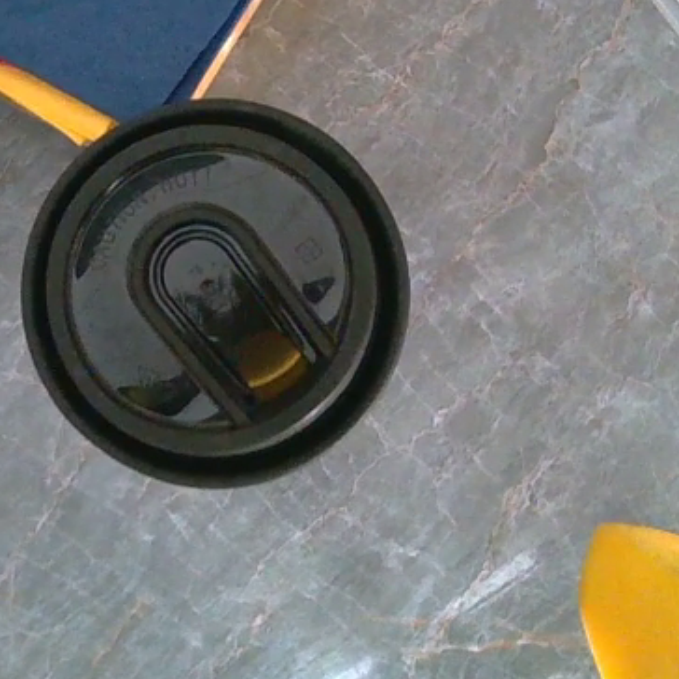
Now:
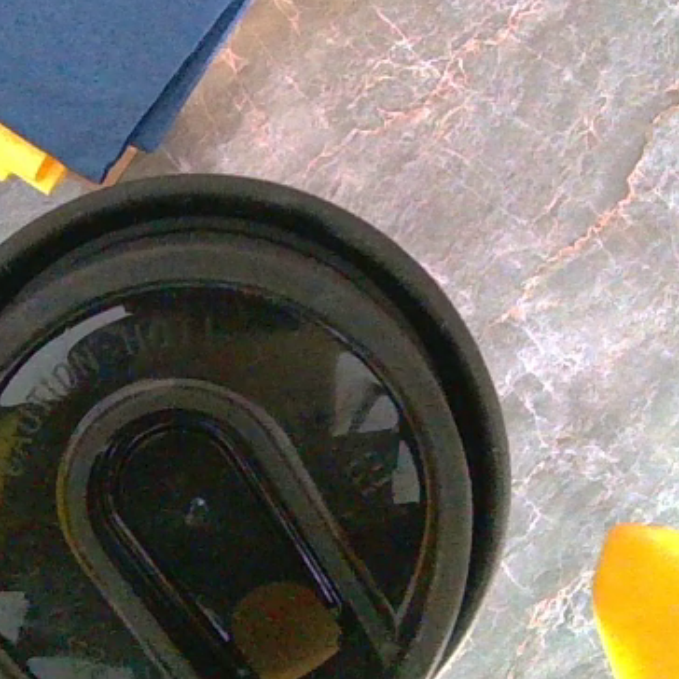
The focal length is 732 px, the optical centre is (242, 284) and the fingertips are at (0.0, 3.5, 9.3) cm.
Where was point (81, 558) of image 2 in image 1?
[148, 311]
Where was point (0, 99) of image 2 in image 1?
[79, 85]
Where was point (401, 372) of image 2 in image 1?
[326, 191]
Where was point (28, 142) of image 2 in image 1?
[98, 111]
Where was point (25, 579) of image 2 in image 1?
[113, 334]
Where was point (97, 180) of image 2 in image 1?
[143, 116]
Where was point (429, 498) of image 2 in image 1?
[348, 269]
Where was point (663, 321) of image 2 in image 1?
[584, 255]
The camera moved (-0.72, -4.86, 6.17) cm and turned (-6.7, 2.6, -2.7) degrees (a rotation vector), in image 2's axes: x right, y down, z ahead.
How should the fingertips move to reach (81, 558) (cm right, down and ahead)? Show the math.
In image 1: (148, 311)
Lens distortion: small
Corrected for the turn = (148, 311) rotated by (6.7, -2.6, 2.7) degrees = (115, 220)
Shift in y = 220 - 558 = -338 px
Pixels from centre = 220 - 284 = -64 px
Depth = (focal length · move down - pixels from centre · move ahead) / shift = (732 · (-4.86) - (-64) · 6.17) / (-338) = (-3557.52 - (-394.88)) / (-338) = -3162.64 / (-338) = 9.4 cm
Right of the camera = (x - centre x) · depth / focal length = (81 - 242) · 9.4 / 732 = -2.1 cm
Down from the camera = (y - centre y) · depth / focal length = (558 - 284) · 9.4 / 732 = 3.5 cm
From the fingertips = (right, down, depth) - fingertips = (-2.1, 3.5, 9.4) - (0.0, 3.5, 9.3) = (-2.1, 0.0, 0.1) cm
Between the fingers? maybe
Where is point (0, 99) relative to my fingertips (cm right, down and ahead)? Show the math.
In image 1: (79, 85)
Lens distortion: small
Corrected for the turn = (79, 85) rotated by (6.7, -2.6, 2.7) degrees = (48, -22)
Shift in y = -22 - 99 = -121 px
Pixels from centre = -22 - 284 = -306 px
Depth = (focal length · move down - pixels from centre · move ahead) / shift = (732 · (-4.86) - (-306) · 6.17) / (-121) = (-3557.52 - (-1888.02)) / (-121) = -1669.5 / (-121) = 13.8 cm
Right of the camera = (x - centre x) · depth / focal length = (0 - 242) · 13.8 / 732 = -4.6 cm
Down from the camera = (y - centre y) · depth / focal length = (99 - 284) · 13.8 / 732 = -3.5 cm
From the fingertips = (right, down, depth) - fingertips = (-4.6, -3.5, 13.8) - (0.0, 3.5, 9.3) = (-4.6, -7.0, 4.5) cm
Between the fingers? no
